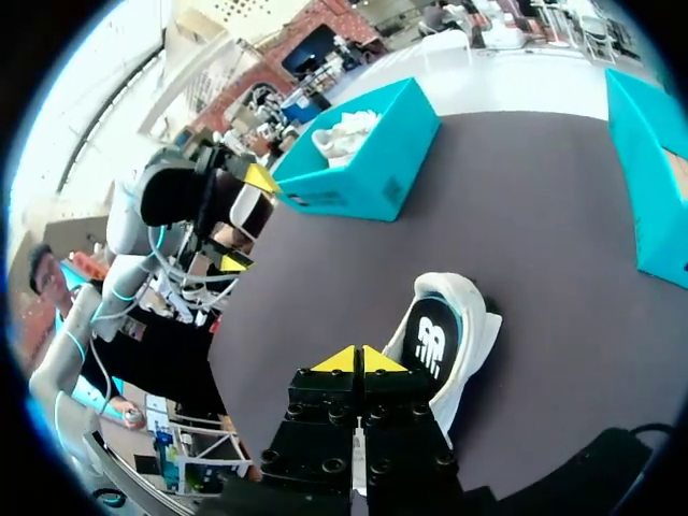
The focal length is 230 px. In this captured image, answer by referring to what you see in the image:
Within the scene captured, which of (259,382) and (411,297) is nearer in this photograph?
(411,297)

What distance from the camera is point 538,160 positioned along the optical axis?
0.842 ft

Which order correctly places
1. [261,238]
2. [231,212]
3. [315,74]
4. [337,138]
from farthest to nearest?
[315,74] → [231,212] → [261,238] → [337,138]

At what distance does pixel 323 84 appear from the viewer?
4.543 meters

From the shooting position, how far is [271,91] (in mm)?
4270

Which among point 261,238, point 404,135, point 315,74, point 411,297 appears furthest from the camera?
point 315,74

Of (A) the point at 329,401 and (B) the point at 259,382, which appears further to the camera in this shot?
(B) the point at 259,382

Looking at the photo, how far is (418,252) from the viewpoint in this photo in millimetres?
339

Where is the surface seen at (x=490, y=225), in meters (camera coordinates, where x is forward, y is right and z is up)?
(0.280, 0.185, 0.055)

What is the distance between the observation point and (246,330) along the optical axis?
0.569m

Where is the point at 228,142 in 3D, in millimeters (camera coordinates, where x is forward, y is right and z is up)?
(3654, -2757, 2550)

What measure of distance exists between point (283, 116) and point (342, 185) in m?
4.929

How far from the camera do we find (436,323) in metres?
0.187

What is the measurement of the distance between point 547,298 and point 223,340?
0.867m

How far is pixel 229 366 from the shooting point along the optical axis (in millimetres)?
562

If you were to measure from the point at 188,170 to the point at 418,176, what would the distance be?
1.266ft

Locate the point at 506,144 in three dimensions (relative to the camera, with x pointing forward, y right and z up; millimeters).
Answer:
(308, 268, 219)

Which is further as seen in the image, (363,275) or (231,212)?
(231,212)

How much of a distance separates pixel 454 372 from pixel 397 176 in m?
0.320

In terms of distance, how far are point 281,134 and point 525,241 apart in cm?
500.5

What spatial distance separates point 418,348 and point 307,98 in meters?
4.915

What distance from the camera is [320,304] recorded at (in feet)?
1.389

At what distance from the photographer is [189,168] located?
0.186 meters
